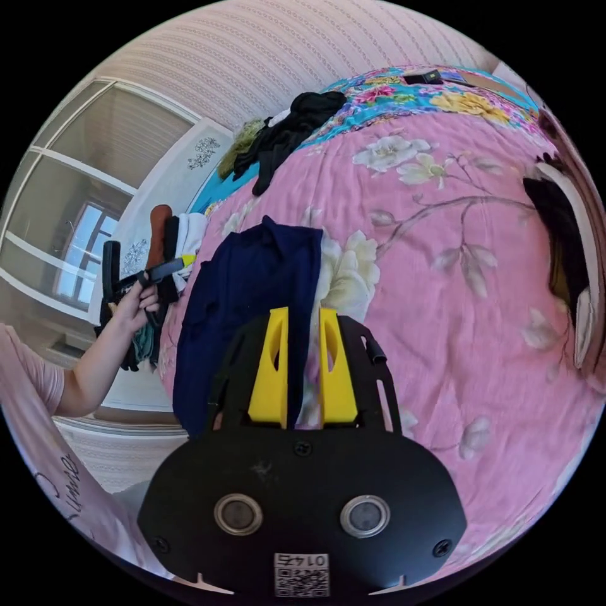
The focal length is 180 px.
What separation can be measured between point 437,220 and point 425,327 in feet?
0.336

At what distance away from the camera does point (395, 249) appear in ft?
0.491

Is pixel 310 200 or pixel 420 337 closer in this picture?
pixel 420 337

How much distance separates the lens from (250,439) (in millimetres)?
46

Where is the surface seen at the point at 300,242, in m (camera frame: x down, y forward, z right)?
(-0.090, 0.223, -0.005)

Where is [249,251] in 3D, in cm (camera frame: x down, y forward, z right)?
(-10.6, 30.0, -9.9)

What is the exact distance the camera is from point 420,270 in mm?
132

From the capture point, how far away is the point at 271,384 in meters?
0.070

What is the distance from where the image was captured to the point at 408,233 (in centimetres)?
14.4

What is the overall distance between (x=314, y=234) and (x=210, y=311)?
244mm

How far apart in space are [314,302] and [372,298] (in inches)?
2.53

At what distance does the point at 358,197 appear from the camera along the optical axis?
18.8 cm

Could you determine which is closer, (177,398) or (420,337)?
(420,337)

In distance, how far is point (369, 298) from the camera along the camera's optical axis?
15.6cm

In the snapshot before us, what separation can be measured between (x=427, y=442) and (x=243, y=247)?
38.0cm

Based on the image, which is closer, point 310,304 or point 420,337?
point 420,337

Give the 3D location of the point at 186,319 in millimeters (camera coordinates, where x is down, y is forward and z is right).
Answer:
(20, 357, -273)

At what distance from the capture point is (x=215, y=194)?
732 millimetres

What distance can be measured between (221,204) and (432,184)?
65.4cm

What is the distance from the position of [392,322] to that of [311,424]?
12.1 centimetres

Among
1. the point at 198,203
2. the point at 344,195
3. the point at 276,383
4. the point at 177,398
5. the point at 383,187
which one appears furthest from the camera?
the point at 198,203

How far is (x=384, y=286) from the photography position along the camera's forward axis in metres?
0.150

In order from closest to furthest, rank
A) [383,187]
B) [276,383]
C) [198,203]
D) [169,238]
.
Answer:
[276,383]
[383,187]
[169,238]
[198,203]
